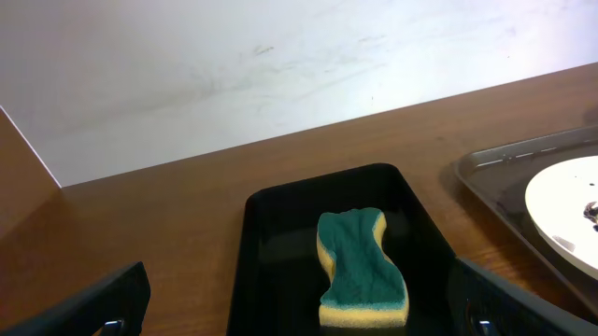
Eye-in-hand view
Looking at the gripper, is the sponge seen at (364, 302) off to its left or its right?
right
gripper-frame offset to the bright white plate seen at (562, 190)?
right by 27.4 cm, then down by 8.6 cm, then forward by 20.2 cm
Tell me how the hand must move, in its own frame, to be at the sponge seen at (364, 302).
right by 5.0 cm, then down by 12.1 cm, then forward by 9.1 cm
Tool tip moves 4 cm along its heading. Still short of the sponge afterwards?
yes
